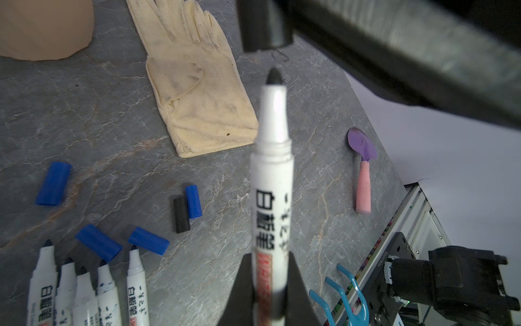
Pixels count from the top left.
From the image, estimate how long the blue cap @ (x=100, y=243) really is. About 0.035 m.
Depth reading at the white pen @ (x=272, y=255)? About 0.057 m.
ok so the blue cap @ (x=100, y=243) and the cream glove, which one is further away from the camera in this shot The cream glove.
